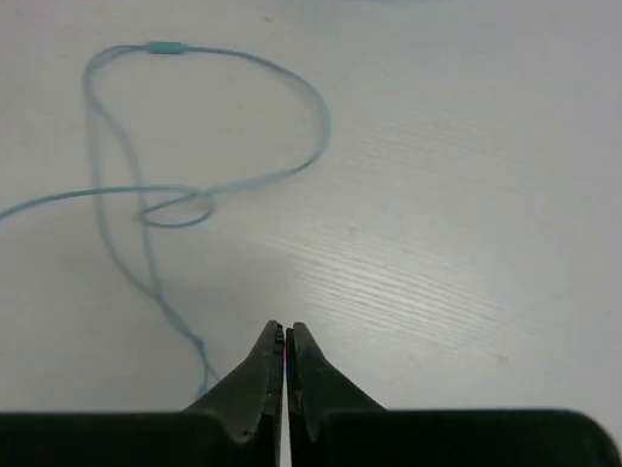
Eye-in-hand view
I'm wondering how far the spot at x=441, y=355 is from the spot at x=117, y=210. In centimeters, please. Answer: Around 23.4 centimeters, point to point.
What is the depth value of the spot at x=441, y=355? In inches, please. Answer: Depth: 12.2 inches.
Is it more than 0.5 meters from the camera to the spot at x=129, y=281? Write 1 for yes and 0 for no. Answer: 0
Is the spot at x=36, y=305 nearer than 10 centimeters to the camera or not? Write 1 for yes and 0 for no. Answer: 0
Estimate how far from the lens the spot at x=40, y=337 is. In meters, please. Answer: 0.294 meters, roughly.
